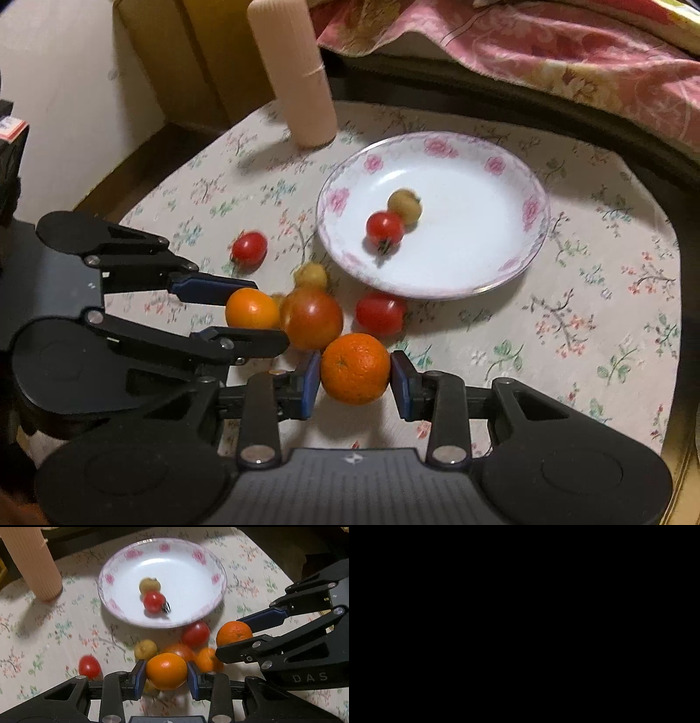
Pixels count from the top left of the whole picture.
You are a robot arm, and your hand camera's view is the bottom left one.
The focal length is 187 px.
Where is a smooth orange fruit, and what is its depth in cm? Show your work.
Location: (166, 671)
Edges: (164, 652), (169, 690)
Span in the image = √((169 - 164)² + (690 - 652)²) = 38 px
Actual span ≈ 3.0 cm
Depth = focal length × actual span / span in the image = 187 × 3.0 / 38 = 14.8 cm
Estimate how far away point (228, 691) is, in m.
0.084
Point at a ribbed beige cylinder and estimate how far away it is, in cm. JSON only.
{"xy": [27, 548], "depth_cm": 18.6}
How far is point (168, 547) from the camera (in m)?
0.304
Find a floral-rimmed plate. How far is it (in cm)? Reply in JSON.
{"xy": [128, 558], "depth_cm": 29.2}
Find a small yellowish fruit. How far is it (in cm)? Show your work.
Location: (149, 584)
Edges: (139, 589), (159, 582)
Span in the image = √((159 - 139)² + (589 - 582)²) = 21 px
Actual span ≈ 2.8 cm
Depth = focal length × actual span / span in the image = 187 × 2.8 / 21 = 24.9 cm
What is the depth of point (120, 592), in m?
0.262
